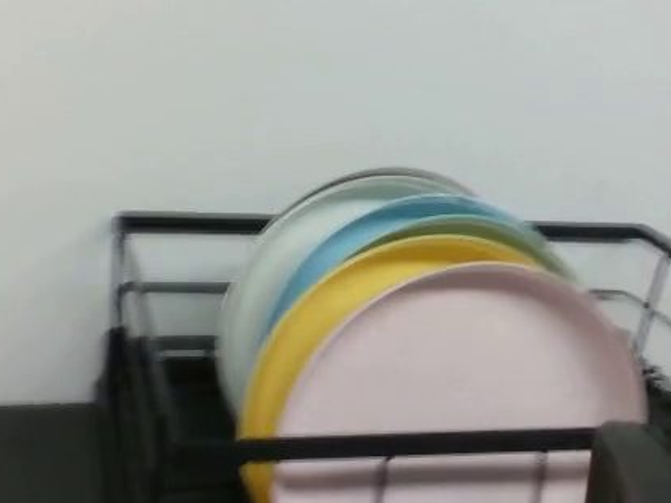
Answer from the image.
Tell me if the surface at (341,271) is farther away than the surface at (21,134).
Options: No | Yes
No
Report the depth value at the surface at (320,150).
Options: 669 millimeters | 1356 millimeters | 952 millimeters
669 millimeters
Depth check: is the surface at (523,134) in front of the surface at (350,387) from the camera's point of view?
Options: No | Yes
No
